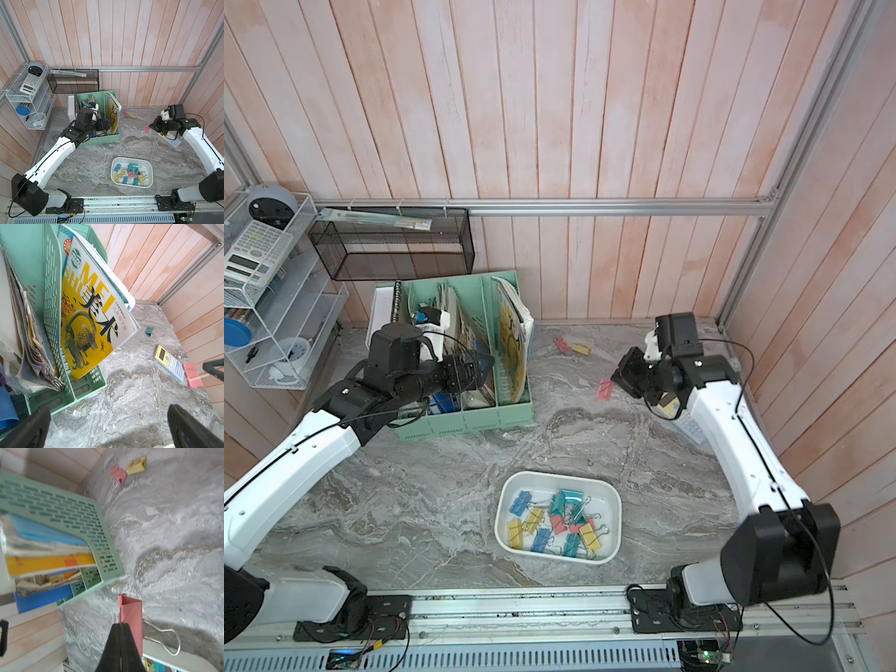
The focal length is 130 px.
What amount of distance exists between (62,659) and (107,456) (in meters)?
0.972

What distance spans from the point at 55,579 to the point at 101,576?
0.449 ft

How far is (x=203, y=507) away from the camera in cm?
22.6

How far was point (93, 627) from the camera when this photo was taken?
1.696 feet

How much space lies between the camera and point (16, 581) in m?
0.317

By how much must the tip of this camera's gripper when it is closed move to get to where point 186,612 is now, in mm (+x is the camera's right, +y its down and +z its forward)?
(155, 57, 168)

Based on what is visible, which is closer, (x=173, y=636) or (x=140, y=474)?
(x=173, y=636)

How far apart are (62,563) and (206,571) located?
0.288 m

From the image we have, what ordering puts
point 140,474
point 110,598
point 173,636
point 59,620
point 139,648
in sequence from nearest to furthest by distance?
point 139,648 → point 173,636 → point 140,474 → point 110,598 → point 59,620

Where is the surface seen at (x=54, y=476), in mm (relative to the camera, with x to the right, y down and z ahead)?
(-206, -281, 468)

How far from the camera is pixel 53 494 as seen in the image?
32.5 cm

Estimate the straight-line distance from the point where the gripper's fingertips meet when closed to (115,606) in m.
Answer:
0.332

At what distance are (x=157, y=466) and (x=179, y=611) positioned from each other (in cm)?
31.4

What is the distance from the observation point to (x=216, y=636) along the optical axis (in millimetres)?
228

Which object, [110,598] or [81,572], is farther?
[110,598]

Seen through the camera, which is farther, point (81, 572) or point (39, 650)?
point (39, 650)

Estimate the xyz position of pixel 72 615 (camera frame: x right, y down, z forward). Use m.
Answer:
(-0.192, 0.255, 0.635)

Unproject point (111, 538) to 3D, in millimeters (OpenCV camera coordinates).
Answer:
(-2, -65, 399)

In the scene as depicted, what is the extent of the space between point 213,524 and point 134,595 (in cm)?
24.4

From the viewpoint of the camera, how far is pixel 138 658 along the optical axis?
0.202 ft

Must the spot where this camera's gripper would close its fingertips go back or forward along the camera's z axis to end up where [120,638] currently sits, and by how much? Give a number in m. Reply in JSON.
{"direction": "back", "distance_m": 0.019}

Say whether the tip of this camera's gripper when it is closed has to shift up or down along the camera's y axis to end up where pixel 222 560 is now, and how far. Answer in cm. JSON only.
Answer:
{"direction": "up", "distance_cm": 4.8}

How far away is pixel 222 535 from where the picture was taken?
0.209m

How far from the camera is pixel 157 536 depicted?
0.967ft

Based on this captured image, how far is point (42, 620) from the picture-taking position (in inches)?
30.18

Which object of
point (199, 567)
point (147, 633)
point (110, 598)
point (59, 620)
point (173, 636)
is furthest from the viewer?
point (59, 620)

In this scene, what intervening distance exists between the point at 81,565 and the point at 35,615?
645mm
